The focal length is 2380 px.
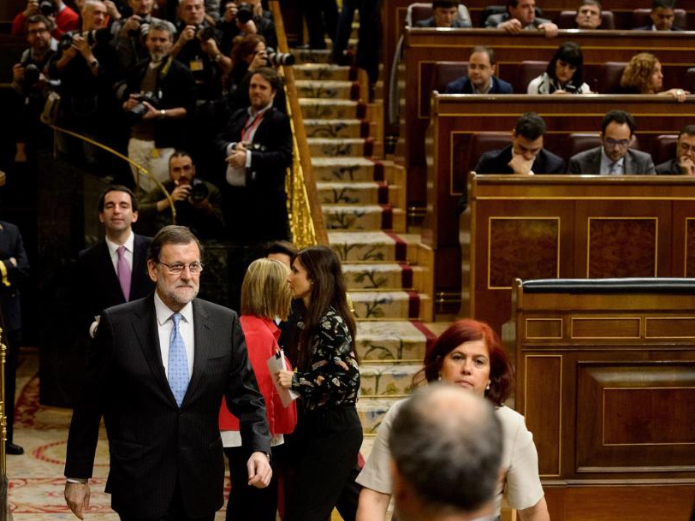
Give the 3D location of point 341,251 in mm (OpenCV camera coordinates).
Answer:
(-35, -52, 13102)

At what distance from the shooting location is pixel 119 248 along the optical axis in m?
9.91

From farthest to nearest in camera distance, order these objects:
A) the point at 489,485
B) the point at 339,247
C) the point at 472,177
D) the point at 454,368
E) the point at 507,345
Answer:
the point at 339,247, the point at 472,177, the point at 507,345, the point at 454,368, the point at 489,485

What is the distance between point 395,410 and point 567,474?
3.76 metres

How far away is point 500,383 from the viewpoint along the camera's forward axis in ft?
17.7

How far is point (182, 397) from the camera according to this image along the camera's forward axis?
6362mm

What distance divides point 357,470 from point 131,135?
667 cm

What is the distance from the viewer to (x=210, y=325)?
649 centimetres

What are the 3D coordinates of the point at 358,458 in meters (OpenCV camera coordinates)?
(0.04, 0.73, 8.70)

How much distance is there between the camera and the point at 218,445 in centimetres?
651

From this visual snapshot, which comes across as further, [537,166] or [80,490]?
[537,166]

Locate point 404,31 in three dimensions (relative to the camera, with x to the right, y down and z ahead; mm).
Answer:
(332, -1340, 13924)

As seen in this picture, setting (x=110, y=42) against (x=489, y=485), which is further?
(x=110, y=42)

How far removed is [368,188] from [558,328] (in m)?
6.18

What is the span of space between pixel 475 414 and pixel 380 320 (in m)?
9.32

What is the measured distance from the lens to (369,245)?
13.1m

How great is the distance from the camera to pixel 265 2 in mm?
19203

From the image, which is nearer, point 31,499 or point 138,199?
point 31,499

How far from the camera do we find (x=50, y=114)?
1490 centimetres

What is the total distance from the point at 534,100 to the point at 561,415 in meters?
4.47

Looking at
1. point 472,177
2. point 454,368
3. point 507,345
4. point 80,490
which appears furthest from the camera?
point 472,177

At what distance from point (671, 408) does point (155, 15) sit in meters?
9.35

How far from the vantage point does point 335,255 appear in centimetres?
787
